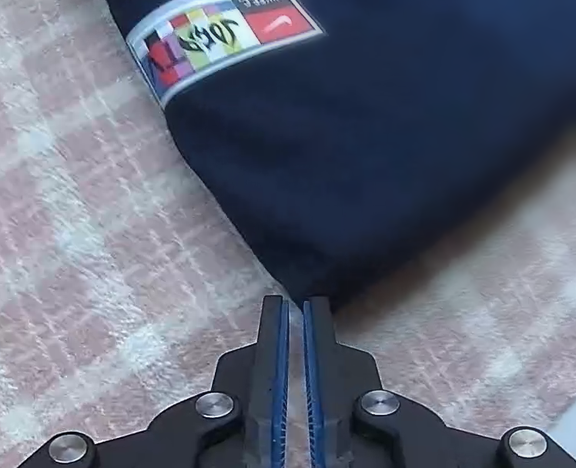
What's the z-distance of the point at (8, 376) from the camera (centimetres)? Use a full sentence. The camera sees the point at (8, 376) at a depth of 14.0 centimeters.
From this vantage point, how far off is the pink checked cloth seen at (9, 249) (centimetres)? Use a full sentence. The estimated depth of the pink checked cloth seen at (9, 249) from the camera is 15.3 centimeters.
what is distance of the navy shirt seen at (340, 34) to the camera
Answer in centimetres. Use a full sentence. The navy shirt seen at (340, 34) lies at roughly 16.9 centimeters from the camera.
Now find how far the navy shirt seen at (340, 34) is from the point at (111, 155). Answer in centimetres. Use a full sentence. The actual distance between the point at (111, 155) and the navy shirt seen at (340, 34) is close to 9.9 centimeters.
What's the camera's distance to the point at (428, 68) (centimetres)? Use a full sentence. Looking through the camera, the point at (428, 68) is about 17.0 centimeters away.
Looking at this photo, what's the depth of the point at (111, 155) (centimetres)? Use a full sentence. The image puts the point at (111, 155) at a depth of 16.8 centimeters.
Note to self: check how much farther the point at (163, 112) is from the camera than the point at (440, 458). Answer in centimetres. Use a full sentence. The range offset of the point at (163, 112) beyond the point at (440, 458) is 10.2 centimeters.
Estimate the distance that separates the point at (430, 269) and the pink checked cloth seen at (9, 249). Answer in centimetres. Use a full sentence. Measured in 3D, the distance from the point at (430, 269) to the pink checked cloth seen at (9, 249) is 15.4 centimeters.
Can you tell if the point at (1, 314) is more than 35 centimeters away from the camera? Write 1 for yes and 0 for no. 0
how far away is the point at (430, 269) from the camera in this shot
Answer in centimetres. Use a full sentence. The distance between the lens and the point at (430, 269) is 16.4 centimeters.
